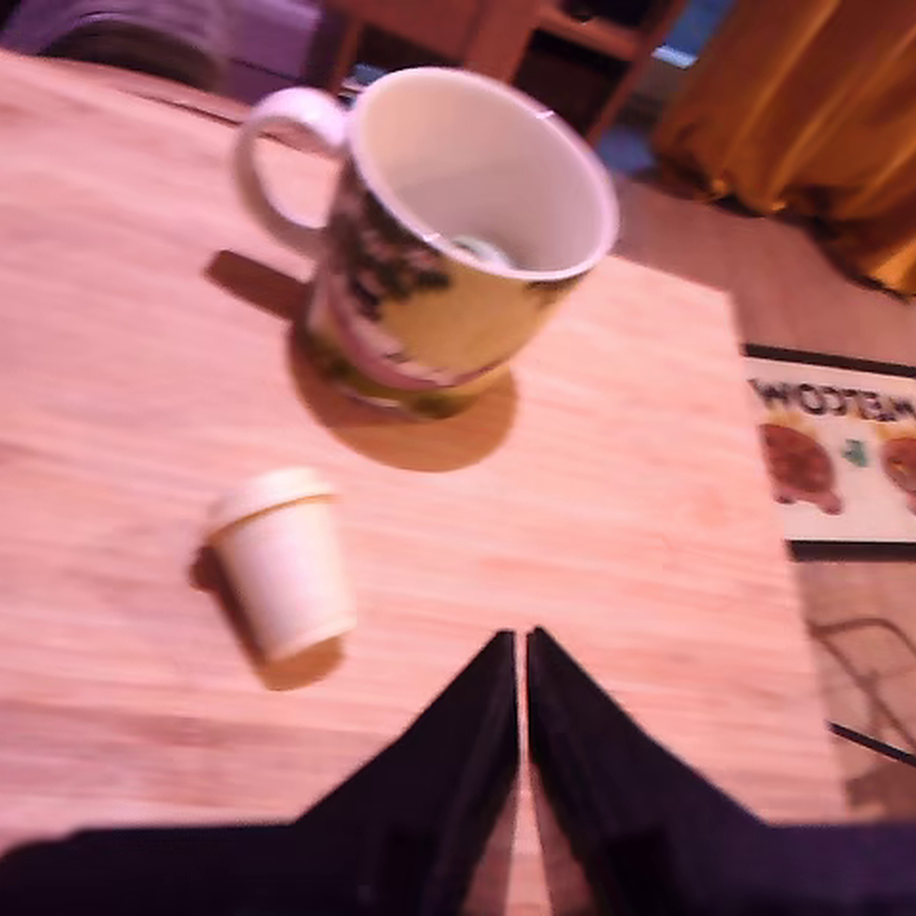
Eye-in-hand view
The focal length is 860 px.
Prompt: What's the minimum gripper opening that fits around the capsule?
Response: 0.030 m.

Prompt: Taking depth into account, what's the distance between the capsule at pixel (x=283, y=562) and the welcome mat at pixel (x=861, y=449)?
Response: 1.609 m.

